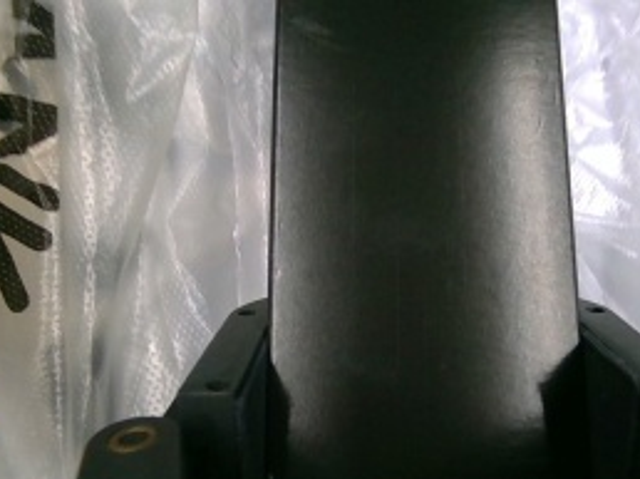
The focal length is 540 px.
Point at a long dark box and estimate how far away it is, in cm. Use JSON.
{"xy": [417, 299], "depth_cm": 7.9}
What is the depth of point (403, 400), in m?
0.076
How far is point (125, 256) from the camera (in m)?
0.125
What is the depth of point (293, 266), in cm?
8.0
